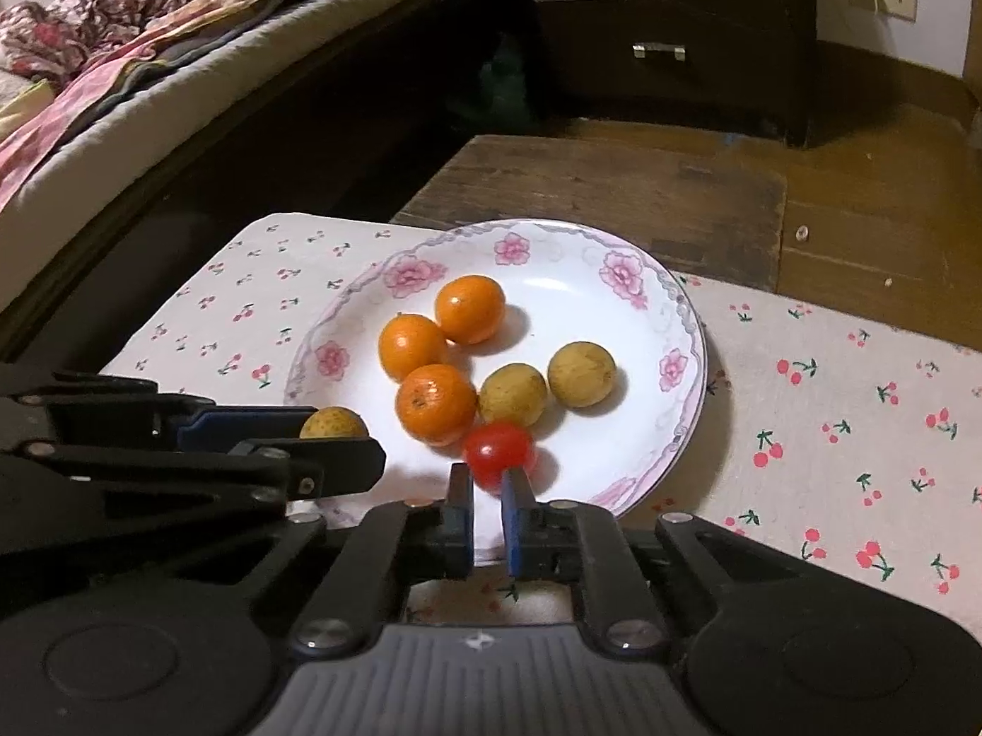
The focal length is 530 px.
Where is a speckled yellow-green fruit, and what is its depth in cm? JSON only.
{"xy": [331, 423], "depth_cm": 17.2}
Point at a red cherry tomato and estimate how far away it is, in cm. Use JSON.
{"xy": [498, 448], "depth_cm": 19.4}
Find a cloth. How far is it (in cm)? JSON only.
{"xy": [862, 430], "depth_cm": 18.3}
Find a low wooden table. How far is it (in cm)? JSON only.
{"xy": [615, 183], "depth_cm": 36.2}
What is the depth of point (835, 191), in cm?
68.8
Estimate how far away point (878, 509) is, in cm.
16.1
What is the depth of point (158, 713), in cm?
3.6
